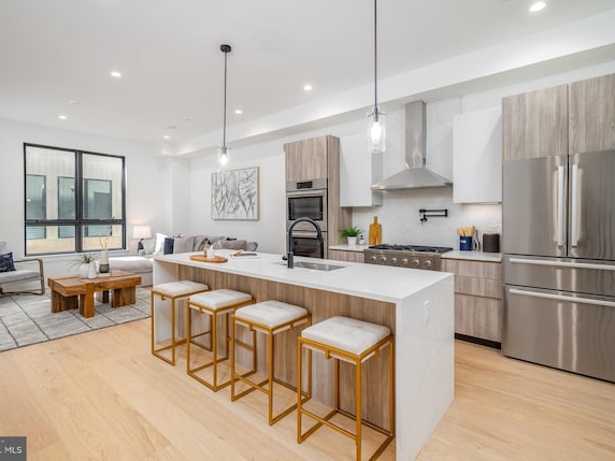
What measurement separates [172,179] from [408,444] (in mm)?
7058

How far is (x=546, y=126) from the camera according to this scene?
2.83 m

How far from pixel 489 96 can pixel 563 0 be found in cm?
111

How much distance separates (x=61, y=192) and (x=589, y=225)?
7.68m

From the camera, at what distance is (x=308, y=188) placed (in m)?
4.60

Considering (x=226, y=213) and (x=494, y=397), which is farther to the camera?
(x=226, y=213)

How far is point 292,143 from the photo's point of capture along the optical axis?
15.6 ft

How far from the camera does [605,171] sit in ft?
8.40

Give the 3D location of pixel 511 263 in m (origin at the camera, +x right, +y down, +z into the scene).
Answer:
(1.80, 0.29, 2.96)

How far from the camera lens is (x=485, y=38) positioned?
3.05m

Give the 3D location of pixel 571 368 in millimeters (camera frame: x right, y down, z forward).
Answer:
(2117, 1106, 2708)

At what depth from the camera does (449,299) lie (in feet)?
6.98

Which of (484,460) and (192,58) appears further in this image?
(192,58)

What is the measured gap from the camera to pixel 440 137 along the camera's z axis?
3.95 metres

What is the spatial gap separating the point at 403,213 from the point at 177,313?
295cm

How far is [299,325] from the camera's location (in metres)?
2.38

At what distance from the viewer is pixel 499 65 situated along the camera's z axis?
125 inches

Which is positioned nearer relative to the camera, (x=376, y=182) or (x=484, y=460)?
(x=484, y=460)

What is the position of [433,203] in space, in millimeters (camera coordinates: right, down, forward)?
(1526, -327, 4023)

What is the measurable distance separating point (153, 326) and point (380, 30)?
3353 mm

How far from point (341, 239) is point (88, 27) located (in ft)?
11.4

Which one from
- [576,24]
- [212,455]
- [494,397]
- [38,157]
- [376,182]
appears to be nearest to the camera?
[212,455]

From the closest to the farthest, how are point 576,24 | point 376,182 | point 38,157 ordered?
point 576,24, point 376,182, point 38,157
